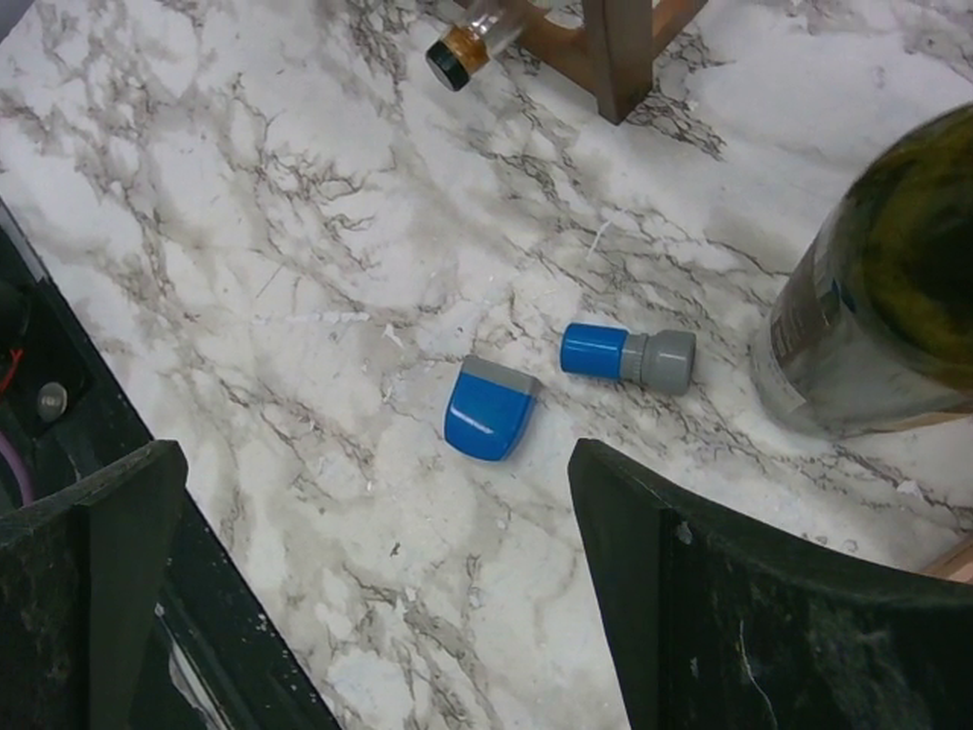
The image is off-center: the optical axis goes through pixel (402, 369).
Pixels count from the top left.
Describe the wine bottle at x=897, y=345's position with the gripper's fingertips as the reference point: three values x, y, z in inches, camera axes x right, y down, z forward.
5.3, -1.0, 0.8

